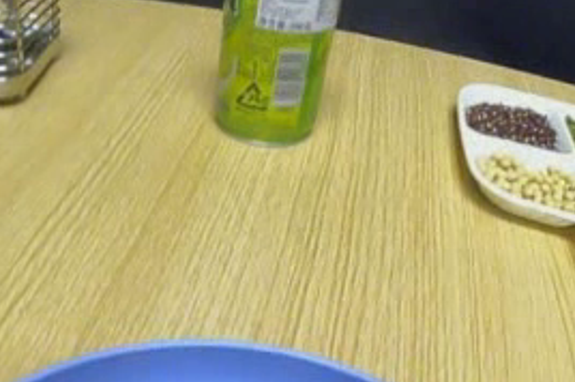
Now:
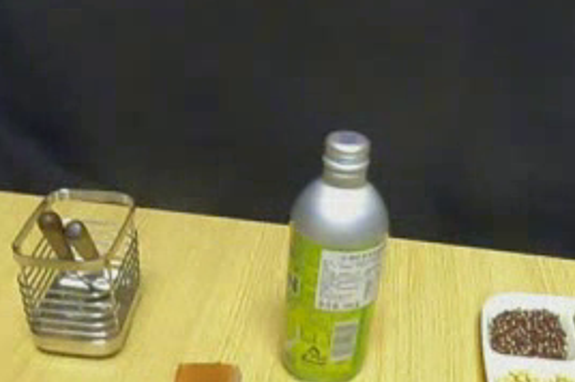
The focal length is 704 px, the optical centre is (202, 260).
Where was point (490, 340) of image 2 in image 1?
[467, 123]
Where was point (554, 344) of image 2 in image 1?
[544, 139]
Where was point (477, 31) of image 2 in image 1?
out of view
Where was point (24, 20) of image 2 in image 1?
out of view
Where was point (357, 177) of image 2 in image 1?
out of view
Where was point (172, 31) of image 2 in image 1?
out of view
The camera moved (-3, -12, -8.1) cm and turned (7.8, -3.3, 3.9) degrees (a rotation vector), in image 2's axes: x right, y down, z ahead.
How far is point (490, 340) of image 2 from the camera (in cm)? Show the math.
In image 1: (467, 123)
Lens distortion: too large to triangulate
Depth: about 49.5 cm
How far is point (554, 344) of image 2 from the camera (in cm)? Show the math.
In image 1: (544, 139)
Lens distortion: too large to triangulate
Depth: about 48.3 cm
